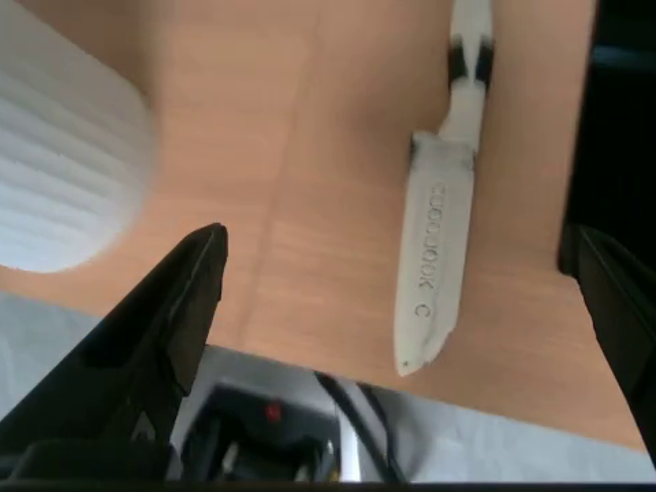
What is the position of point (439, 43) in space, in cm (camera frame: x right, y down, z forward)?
(7.7, -14.0, 29.9)

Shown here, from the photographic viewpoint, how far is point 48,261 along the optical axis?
32.5 centimetres

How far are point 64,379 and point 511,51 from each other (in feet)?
1.007

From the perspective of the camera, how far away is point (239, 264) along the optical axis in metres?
0.310

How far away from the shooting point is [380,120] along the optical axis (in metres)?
0.301

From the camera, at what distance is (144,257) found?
1.081 feet

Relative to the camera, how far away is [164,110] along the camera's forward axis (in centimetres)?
34.7

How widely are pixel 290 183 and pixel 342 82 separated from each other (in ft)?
0.265

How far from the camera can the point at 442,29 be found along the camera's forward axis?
30.0cm

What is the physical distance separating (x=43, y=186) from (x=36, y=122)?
0.122 ft

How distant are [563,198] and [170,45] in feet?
1.024

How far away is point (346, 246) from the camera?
0.963ft

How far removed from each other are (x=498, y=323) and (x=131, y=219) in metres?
0.266

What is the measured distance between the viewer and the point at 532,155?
272 mm

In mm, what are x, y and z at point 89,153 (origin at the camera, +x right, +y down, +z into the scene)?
(-151, -59, 293)

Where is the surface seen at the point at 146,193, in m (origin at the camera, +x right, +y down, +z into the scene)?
(-0.133, -0.039, 0.338)

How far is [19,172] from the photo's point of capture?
256mm

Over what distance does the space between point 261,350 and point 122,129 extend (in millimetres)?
181
